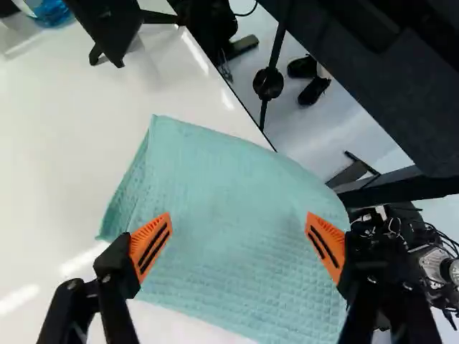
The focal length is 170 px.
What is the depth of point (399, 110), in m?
0.196
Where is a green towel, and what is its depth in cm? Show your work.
Pixel: (230, 215)
Endpoints: (205, 319), (268, 149)
Apparent size = sqrt((268 - 205)^2 + (319 - 149)^2) = 181 px
Real size: about 19.3 cm
Distance from the camera = focal length * real size / apparent size = 170 * 19.3 / 181 = 18.1 cm
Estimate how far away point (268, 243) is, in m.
0.186
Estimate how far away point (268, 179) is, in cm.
19.9
